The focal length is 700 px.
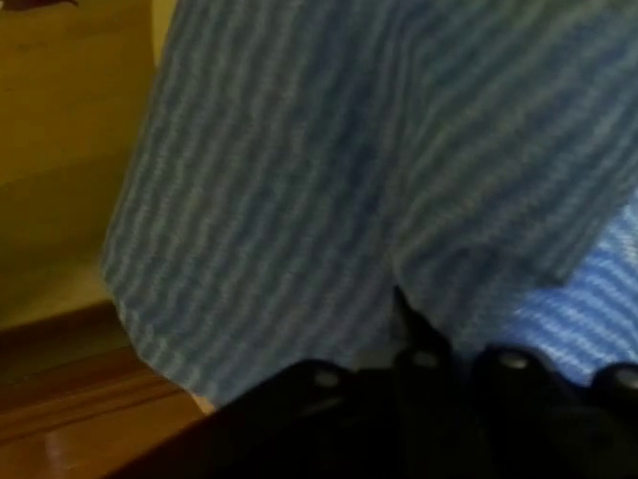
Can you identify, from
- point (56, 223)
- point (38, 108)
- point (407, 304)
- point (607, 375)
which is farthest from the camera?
point (56, 223)

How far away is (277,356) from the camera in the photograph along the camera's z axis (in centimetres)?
17.4

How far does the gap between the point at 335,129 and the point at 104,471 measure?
42.2 cm

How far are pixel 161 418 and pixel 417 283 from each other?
1.186 feet

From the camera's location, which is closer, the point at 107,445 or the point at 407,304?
the point at 407,304

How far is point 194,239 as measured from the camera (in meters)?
0.17

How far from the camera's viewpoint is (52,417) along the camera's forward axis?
17.53 inches

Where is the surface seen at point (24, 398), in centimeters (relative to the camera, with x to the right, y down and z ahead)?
(-19.0, 10.3, 44.6)

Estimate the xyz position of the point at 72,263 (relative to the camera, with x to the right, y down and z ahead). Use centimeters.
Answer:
(-19.8, 1.9, 55.8)

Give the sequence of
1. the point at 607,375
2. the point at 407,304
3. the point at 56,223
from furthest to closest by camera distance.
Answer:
the point at 56,223 > the point at 407,304 > the point at 607,375

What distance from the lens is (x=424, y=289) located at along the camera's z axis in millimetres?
146

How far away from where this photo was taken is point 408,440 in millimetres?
97

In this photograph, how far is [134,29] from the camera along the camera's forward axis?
0.42m

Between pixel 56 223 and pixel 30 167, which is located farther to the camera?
pixel 56 223

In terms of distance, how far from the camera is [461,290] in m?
0.14

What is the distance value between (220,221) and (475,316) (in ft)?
0.20

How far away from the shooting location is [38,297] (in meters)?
0.58

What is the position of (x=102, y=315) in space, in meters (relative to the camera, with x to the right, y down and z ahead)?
(-0.191, 0.067, 0.614)

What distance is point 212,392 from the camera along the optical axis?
18.2cm

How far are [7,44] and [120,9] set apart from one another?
0.229 feet

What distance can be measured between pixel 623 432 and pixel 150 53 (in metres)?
0.40
